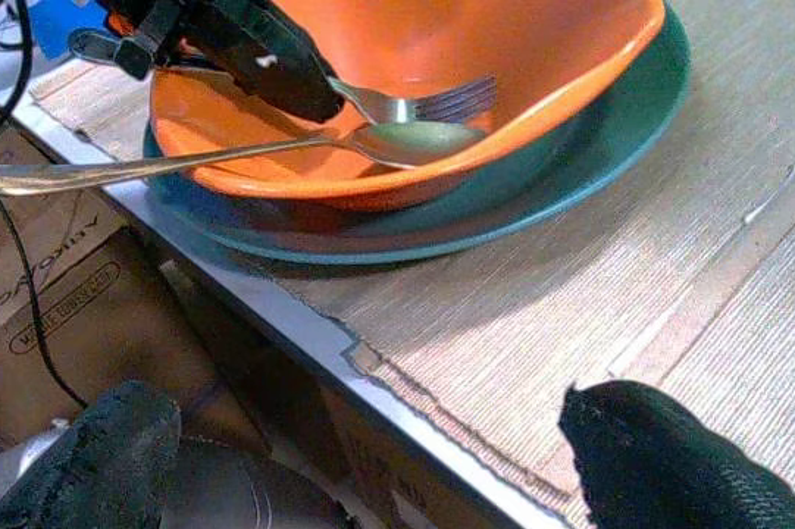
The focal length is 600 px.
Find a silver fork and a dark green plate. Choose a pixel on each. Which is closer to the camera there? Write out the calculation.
Silver fork: at (470, 99), depth ~ 25.7 cm
Dark green plate: at (582, 155), depth ~ 21.9 cm
Depths: 21.9 < 25.7
Answer: dark green plate
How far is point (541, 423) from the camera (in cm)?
18.7
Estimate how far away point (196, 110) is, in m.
0.253
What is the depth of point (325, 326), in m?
0.227
